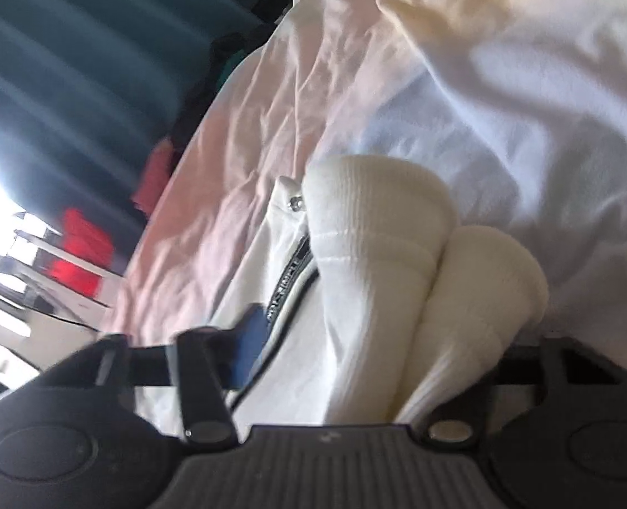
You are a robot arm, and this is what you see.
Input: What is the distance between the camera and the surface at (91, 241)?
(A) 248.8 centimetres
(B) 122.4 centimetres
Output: B
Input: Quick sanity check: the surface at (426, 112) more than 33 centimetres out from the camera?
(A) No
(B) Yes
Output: A
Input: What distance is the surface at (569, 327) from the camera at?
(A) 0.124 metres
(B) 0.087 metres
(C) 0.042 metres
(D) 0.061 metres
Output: A
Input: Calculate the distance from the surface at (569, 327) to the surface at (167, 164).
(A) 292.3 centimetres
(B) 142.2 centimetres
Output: B
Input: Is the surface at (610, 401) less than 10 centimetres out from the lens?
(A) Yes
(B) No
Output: A
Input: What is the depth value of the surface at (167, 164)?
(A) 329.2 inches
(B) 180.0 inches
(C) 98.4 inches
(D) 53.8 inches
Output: D
